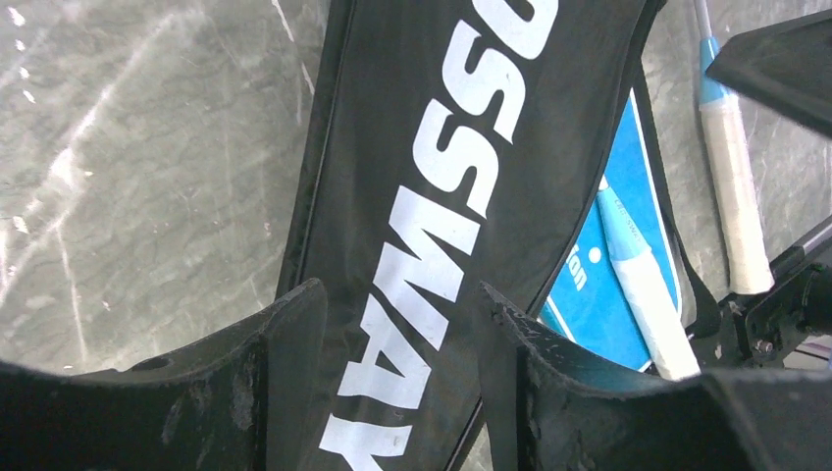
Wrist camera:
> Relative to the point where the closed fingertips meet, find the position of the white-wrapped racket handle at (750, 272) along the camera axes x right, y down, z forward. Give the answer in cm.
(27.8, 1.0, 19.0)
